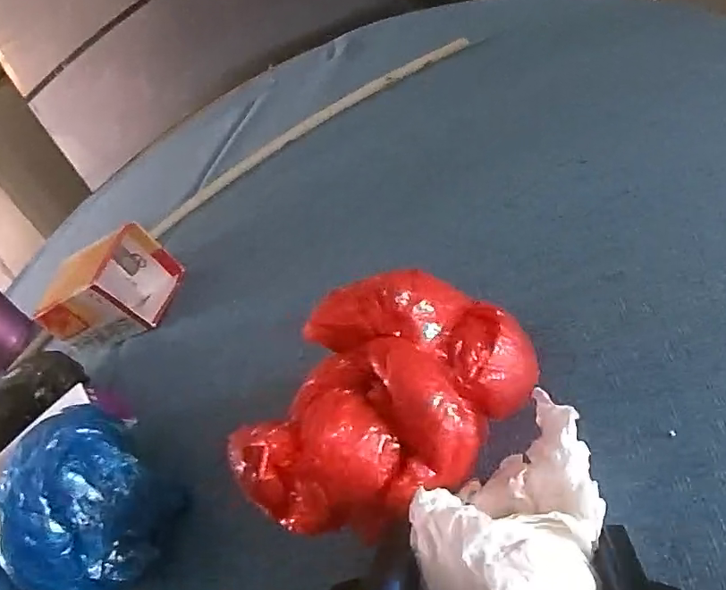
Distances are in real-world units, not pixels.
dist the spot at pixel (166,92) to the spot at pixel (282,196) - 20 in.
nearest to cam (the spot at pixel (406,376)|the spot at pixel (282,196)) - The spot at pixel (406,376).
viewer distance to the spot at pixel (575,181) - 9 in.
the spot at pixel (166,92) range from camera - 28 in.
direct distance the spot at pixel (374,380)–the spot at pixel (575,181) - 6 in.
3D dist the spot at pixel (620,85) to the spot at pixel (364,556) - 10 in.
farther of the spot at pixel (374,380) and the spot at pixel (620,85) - The spot at pixel (620,85).
